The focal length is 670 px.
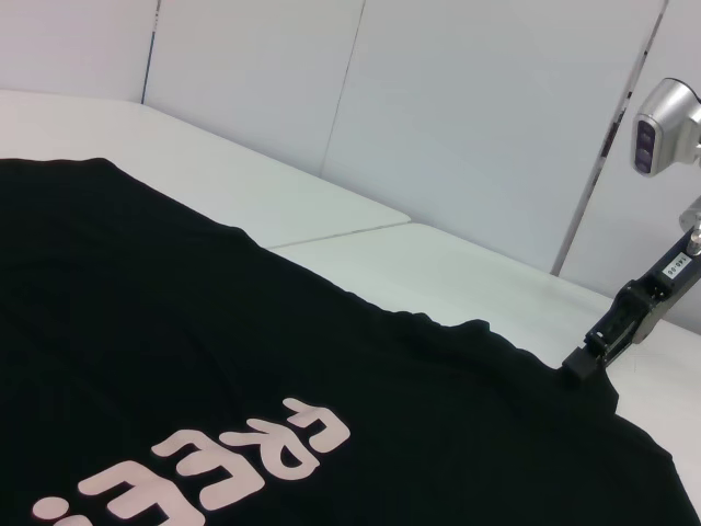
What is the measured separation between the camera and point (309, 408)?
39.5 cm

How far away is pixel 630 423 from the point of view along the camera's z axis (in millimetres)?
486

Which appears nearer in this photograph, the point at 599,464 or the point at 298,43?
the point at 599,464

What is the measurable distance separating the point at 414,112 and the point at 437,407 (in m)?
0.554

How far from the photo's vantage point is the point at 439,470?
0.371 metres

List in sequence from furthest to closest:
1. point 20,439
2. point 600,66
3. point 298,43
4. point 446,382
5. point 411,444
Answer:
1. point 298,43
2. point 600,66
3. point 446,382
4. point 411,444
5. point 20,439

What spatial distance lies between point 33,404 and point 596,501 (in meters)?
0.307

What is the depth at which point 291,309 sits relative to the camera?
520 millimetres

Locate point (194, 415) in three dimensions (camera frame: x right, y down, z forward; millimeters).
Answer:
(-79, 79, 356)

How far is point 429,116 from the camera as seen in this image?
35.12 inches

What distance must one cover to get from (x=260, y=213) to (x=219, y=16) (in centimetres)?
42.8

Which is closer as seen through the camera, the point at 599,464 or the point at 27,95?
the point at 599,464

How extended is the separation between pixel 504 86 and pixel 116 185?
0.480 meters

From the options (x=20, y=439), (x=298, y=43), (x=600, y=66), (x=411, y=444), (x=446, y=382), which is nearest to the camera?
(x=20, y=439)

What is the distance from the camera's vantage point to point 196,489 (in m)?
0.304

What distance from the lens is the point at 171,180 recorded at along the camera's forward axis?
76.5cm

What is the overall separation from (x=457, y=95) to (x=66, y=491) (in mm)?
716

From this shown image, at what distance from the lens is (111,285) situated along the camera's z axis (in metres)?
0.474

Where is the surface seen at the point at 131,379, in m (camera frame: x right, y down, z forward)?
(-0.117, 0.063, 0.373)

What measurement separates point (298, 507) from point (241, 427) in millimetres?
63

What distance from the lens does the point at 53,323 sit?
40.6 cm

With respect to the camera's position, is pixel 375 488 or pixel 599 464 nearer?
pixel 375 488

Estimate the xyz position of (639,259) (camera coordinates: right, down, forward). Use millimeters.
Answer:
(354, -9, 807)
